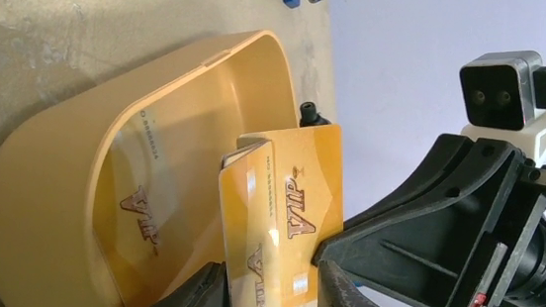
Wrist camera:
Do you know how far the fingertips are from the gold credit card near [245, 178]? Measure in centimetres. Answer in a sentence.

The gold credit card near [245, 178] is located 3.4 cm from the end effector's fingertips.

